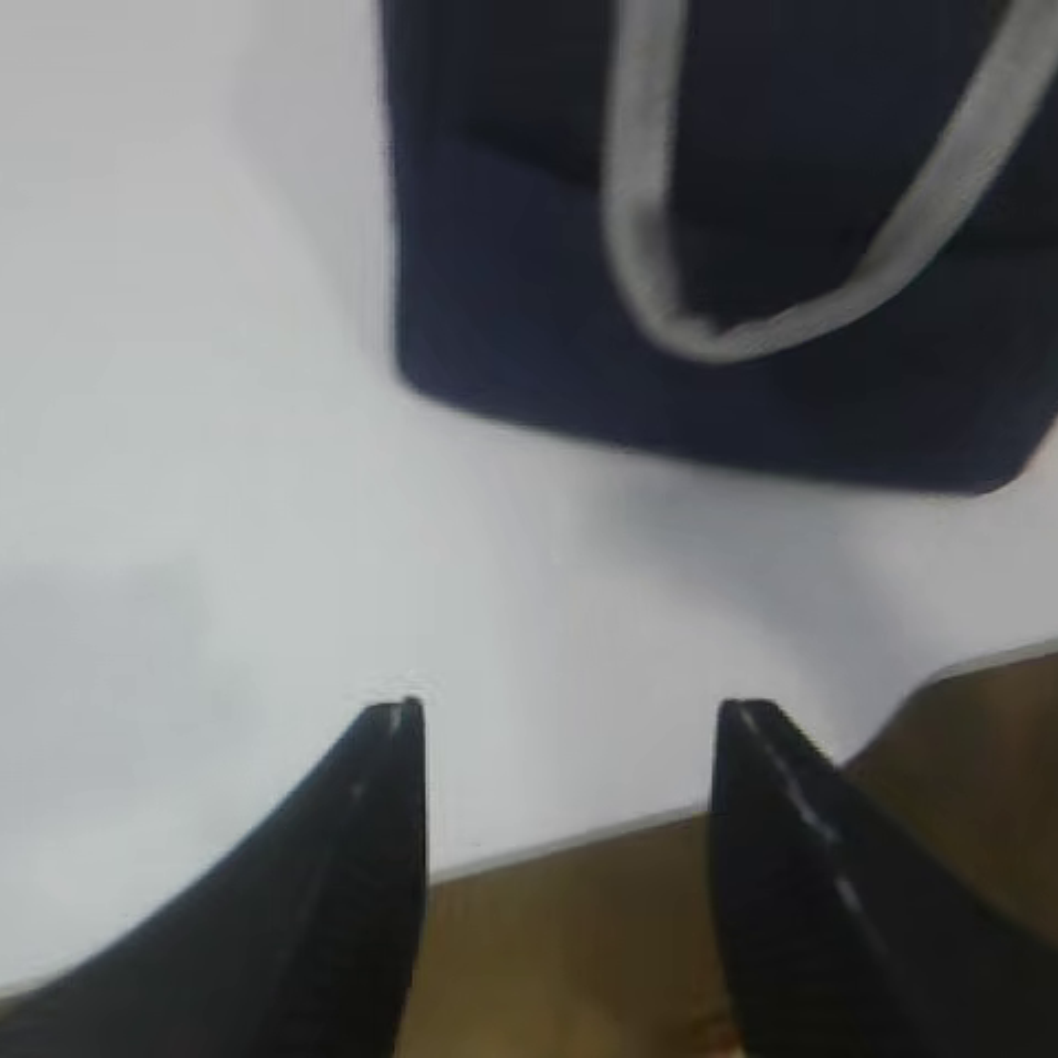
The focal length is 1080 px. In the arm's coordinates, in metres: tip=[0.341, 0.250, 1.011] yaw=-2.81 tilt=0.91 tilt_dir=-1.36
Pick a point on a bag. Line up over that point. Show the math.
Bag: at (787, 236)
Where the gripper would land: (464, 965)
Error right in the picture: about 0.053 m
Error up in the picture: about 0.133 m
Picture right, in the arm's axes = (cos(yaw), sin(yaw)) = (cos(-2.81), sin(-2.81)) = (-0.946, -0.326)
Picture up, in the arm's axes = (-sin(yaw), cos(yaw)) = (0.326, -0.946)
Move = error right * picture right + error up * picture up = 0.053 * (-0.946, -0.326) + 0.133 * (0.326, -0.946) = (-0.007, -0.143) m
Target = tip + move = (0.341, 0.250) + (-0.007, -0.143) = (0.334, 0.107) m
Length of the move = sqrt((-0.007)^2 + (-0.143)^2) = 0.143 m
Lined up before moving (within 0.02 m)? 0.143 >= 0.02, so no
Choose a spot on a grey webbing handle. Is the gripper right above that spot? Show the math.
Grey webbing handle: at (988, 131)
Where the gripper would land: (464, 965)
Error right in the picture: about 0.079 m
Error up in the picture: about 0.131 m
Picture right, in the arm's axes = (cos(yaw), sin(yaw)) = (cos(-2.81), sin(-2.81)) = (-0.946, -0.326)
Picture up, in the arm's axes = (-sin(yaw), cos(yaw)) = (0.326, -0.946)
Move = error right * picture right + error up * picture up = 0.079 * (-0.946, -0.326) + 0.131 * (0.326, -0.946) = (-0.032, -0.150) m
Target = tip + move = (0.341, 0.250) + (-0.032, -0.150) = (0.309, 0.100) m
Length of the move = sqrt((-0.032)^2 + (-0.150)^2) = 0.153 m
Lined up (within 0.02 m)? 0.153 >= 0.02, so no
